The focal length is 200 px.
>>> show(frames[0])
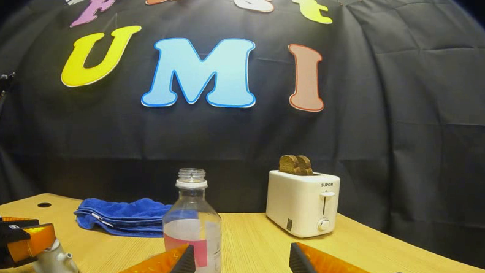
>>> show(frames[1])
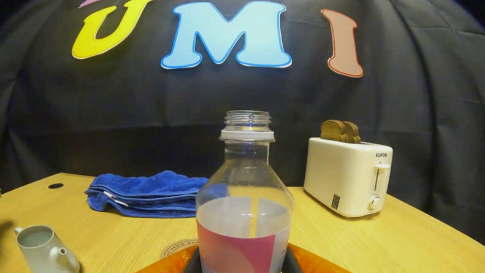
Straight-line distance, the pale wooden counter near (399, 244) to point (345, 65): 21 in.
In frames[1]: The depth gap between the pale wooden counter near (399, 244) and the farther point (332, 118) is 13 in.
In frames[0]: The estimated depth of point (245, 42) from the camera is 26 in.
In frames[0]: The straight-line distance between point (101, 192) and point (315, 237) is 26 in.
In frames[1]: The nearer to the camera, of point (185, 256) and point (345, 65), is point (185, 256).
